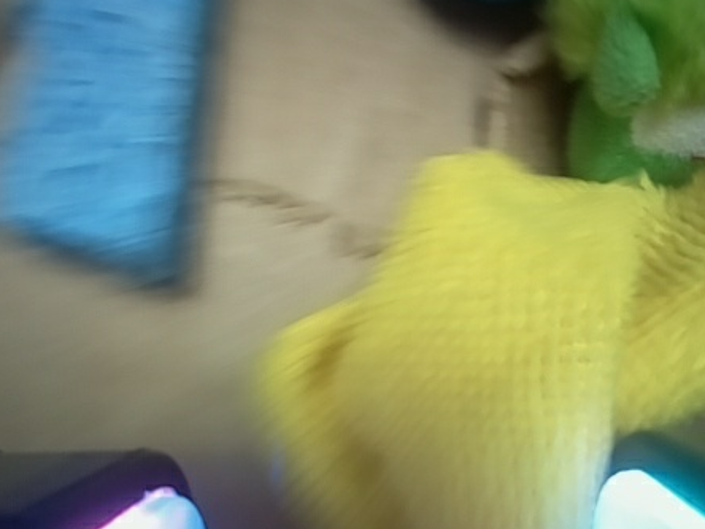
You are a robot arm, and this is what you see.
Could you estimate how far the point at (292, 86) is from the camera (cm)? -> ~10.8 centimeters.
Camera distance of the point at (67, 137) (cm)? -> ~8.0 centimeters.
Tell me the distance from the viewpoint to the point at (111, 394). Give it in cm. -> ~9.6 centimeters.
what is distance of the point at (191, 402) to the camera
Give it in cm. -> ~9.8 centimeters.
